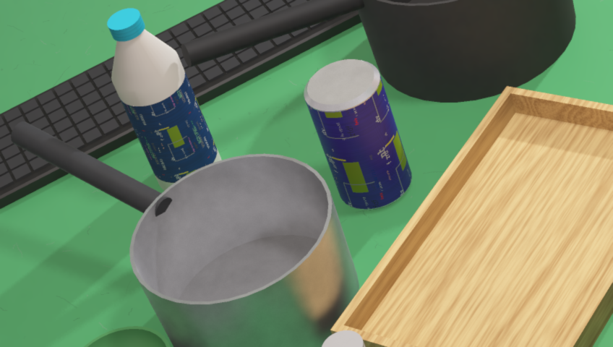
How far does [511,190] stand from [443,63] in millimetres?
148

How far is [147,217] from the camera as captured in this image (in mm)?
1381

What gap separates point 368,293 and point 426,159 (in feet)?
0.61

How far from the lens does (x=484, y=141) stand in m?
1.45

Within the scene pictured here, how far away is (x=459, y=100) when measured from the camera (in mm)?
1524

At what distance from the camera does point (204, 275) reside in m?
1.44

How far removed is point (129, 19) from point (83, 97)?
24.3 centimetres

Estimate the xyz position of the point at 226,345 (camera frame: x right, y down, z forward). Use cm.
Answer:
(-6.3, 13.5, 131.2)

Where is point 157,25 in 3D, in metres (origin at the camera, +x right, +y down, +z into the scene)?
(-0.157, -0.155, 1.757)

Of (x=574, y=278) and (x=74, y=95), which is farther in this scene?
(x=74, y=95)

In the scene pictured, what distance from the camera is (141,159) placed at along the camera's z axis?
5.233 ft

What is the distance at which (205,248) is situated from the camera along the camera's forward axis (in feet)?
4.74

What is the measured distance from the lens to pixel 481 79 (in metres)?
1.50

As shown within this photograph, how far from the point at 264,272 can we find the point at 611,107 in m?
0.33

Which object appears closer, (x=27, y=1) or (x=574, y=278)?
(x=574, y=278)

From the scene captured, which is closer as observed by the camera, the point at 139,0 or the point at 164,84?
the point at 164,84

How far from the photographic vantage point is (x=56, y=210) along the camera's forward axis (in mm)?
1573
